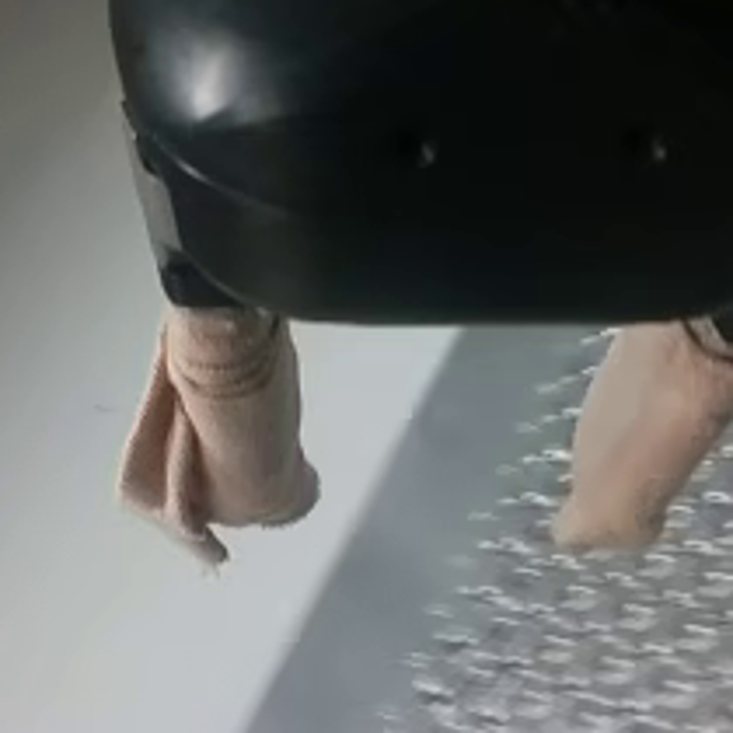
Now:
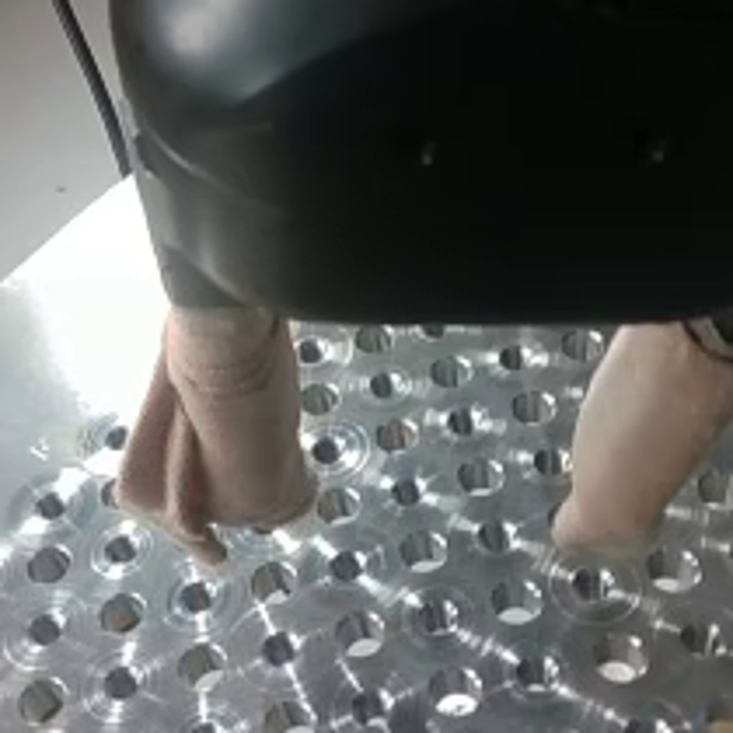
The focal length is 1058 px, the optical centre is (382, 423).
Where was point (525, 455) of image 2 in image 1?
out of view
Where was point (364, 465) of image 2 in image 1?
out of view
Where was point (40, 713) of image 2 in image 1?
out of view
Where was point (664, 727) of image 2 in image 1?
out of view
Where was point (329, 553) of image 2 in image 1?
out of view
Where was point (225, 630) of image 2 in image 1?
out of view
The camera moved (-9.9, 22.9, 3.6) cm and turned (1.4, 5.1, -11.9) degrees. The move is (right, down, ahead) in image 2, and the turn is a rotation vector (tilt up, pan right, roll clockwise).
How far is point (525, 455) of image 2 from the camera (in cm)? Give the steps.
Match in image 1: out of view, so can't triangulate
Depth by eye ≈ 20.9 cm
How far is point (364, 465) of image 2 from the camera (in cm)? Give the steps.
Match in image 1: out of view, so can't triangulate
Depth by eye ≈ 21.2 cm
